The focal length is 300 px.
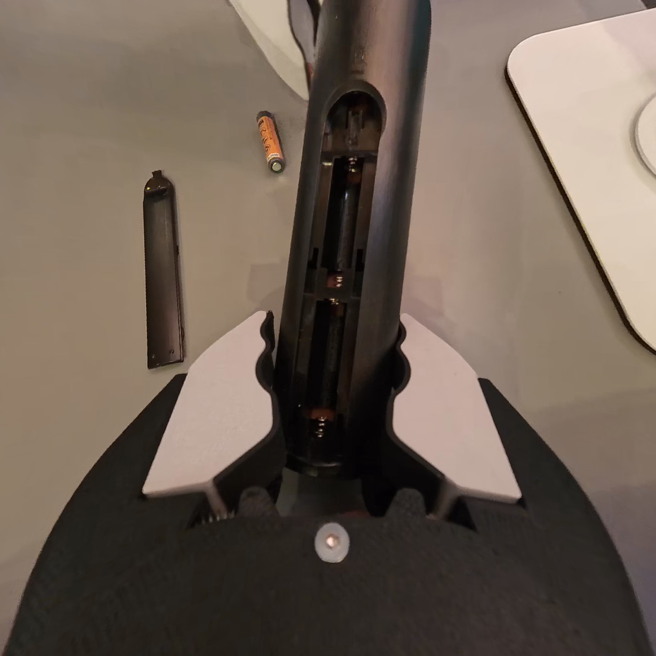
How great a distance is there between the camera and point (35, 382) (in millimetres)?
167

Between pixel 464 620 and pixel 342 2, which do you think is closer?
pixel 464 620

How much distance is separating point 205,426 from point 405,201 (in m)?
0.094

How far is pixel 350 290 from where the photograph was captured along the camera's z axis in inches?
4.00

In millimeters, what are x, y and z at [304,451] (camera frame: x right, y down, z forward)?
(-8, 42, 100)

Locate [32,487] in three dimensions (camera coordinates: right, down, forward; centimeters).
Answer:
(-14.9, 8.1, 14.9)

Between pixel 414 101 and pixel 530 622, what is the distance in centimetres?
13.6

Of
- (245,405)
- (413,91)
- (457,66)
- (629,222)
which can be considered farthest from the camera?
(457,66)

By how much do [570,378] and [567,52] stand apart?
21.3cm

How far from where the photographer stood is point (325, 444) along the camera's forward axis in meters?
0.100

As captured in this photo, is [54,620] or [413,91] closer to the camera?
[54,620]

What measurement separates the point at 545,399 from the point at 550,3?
28.0cm

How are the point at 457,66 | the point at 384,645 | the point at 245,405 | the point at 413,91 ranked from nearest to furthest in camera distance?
the point at 384,645
the point at 245,405
the point at 413,91
the point at 457,66

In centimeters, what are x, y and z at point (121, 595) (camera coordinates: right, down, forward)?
(-3.0, 3.9, 4.2)

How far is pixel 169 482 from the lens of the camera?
61 mm

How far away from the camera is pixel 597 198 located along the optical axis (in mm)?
160

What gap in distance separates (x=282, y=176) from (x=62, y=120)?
184 mm

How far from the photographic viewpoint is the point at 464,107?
19.4cm

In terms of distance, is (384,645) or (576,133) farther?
(576,133)

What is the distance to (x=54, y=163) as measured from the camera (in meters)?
0.218

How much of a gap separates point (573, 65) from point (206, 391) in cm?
28.4

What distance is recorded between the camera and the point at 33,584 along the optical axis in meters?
0.047

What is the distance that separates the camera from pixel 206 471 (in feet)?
0.207
